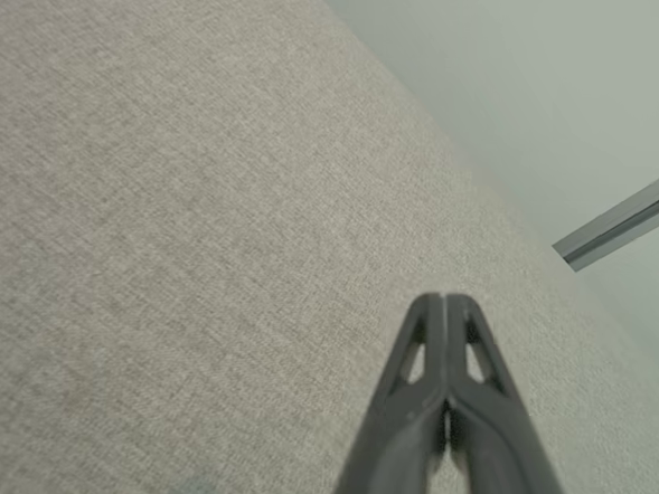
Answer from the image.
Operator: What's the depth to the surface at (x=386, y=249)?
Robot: About 262 mm.
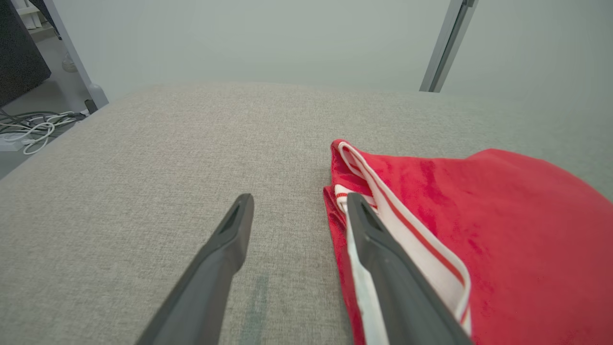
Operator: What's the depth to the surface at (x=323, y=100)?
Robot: About 331 mm.
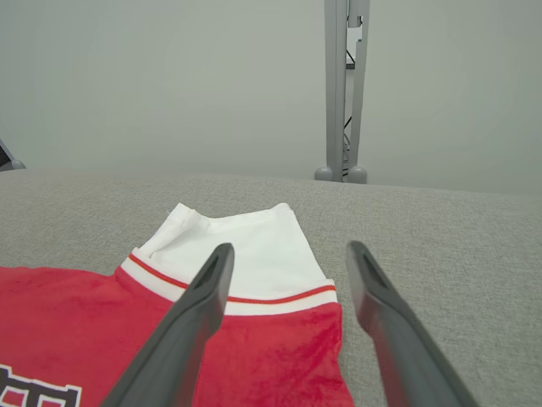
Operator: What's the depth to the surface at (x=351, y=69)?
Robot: About 508 mm.
